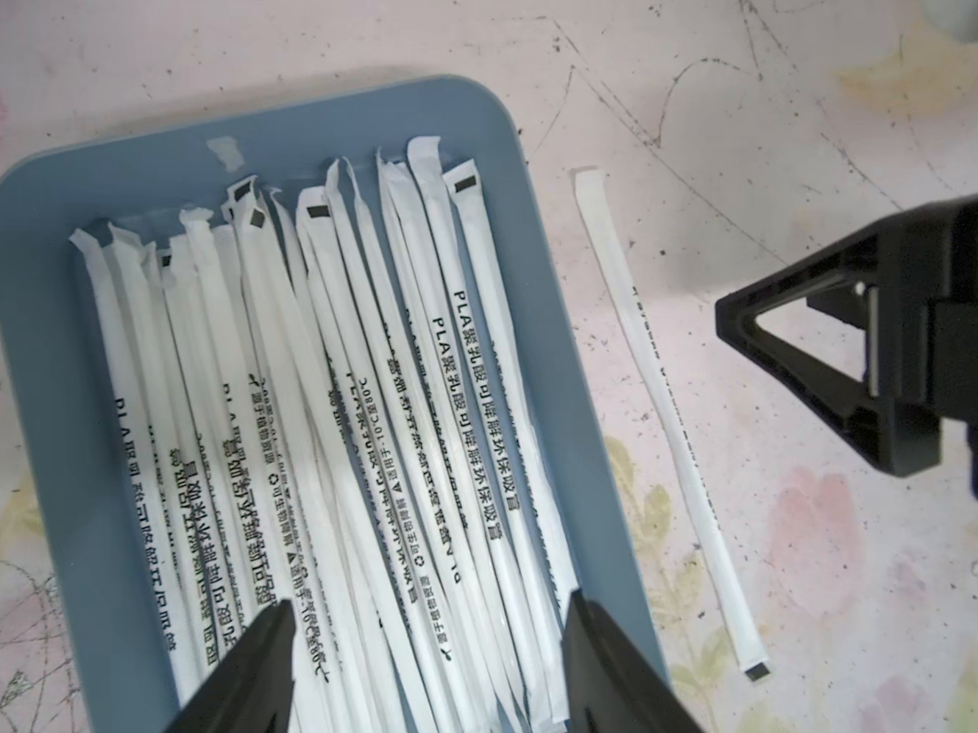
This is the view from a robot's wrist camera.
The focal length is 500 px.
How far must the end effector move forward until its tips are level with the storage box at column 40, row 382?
0.08 m.
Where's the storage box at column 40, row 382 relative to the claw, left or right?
Left.
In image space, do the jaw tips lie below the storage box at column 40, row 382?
Yes.
